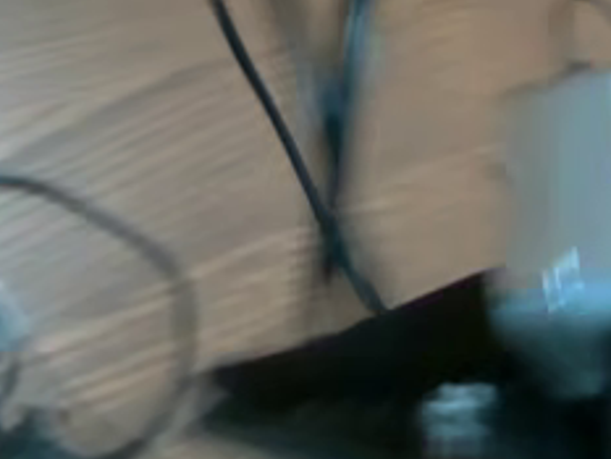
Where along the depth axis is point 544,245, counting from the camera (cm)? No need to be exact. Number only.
13
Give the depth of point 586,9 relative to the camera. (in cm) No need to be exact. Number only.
81
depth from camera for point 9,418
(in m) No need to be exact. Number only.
0.44
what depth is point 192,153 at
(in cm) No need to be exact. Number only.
53
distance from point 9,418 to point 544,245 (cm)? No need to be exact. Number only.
38
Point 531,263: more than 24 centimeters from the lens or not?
nope
